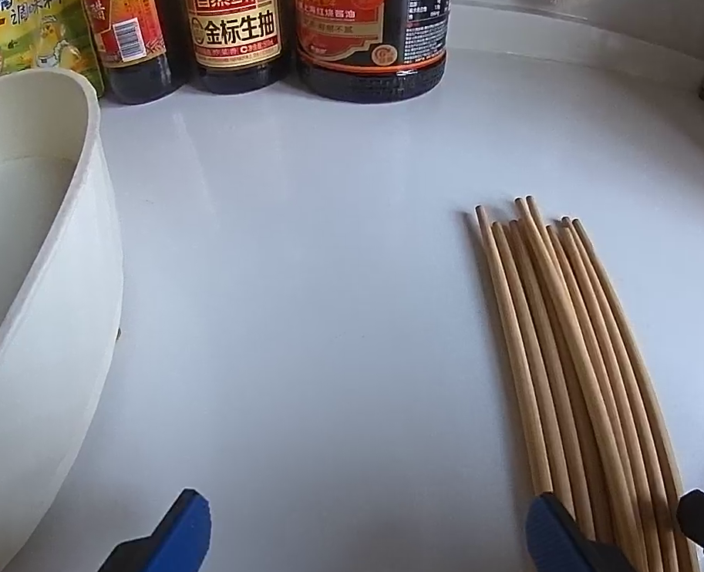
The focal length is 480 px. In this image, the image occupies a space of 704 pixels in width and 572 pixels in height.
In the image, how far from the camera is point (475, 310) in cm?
19.4

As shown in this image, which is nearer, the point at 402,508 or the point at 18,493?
the point at 18,493

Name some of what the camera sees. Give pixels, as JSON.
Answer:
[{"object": "yellow seasoning pouch", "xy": [15, 24]}]

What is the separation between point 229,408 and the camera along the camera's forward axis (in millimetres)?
168

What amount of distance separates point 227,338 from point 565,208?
0.597 ft

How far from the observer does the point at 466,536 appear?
0.14m

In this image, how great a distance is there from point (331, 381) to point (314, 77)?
205mm

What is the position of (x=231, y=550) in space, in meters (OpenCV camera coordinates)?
(-0.042, 0.087, 0.137)

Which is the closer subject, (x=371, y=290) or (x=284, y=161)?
(x=371, y=290)

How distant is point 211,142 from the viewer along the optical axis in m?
0.27

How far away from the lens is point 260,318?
0.19 meters

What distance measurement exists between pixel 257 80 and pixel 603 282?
24.6 centimetres

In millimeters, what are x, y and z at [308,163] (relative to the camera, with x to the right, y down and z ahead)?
(-24, -67, 251)

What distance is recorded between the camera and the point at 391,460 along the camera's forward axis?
0.16m

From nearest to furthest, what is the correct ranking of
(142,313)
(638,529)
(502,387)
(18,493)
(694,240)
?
(18,493)
(638,529)
(502,387)
(142,313)
(694,240)

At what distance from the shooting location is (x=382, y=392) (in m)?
0.17

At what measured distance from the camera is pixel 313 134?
0.879 ft

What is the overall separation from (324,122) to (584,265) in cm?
16.8
